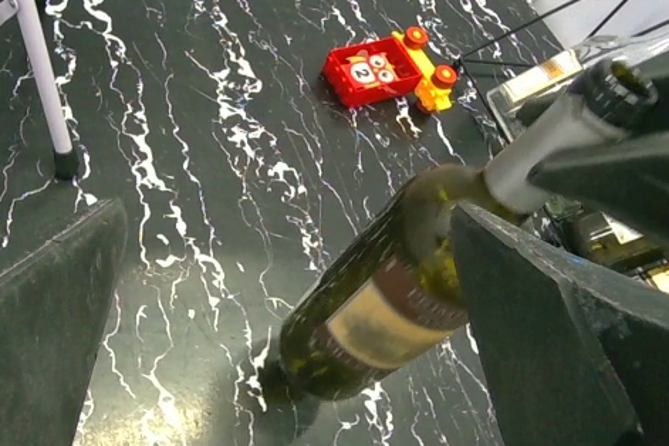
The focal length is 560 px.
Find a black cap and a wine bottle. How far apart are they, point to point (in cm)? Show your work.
Black cap: at (612, 87), depth ~ 19.8 cm
Wine bottle: at (385, 303), depth ~ 28.9 cm
Offset in the image plane ~ 12.2 cm
Depth offset = 28.9 - 19.8 = 9.1 cm
Straight-line distance = sqrt(offset in the image plane**2 + depth offset**2) = sqrt(12.2**2 + 9.1**2) = 15.2 cm
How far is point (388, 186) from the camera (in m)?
0.589
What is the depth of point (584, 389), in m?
0.083
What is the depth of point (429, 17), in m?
0.817
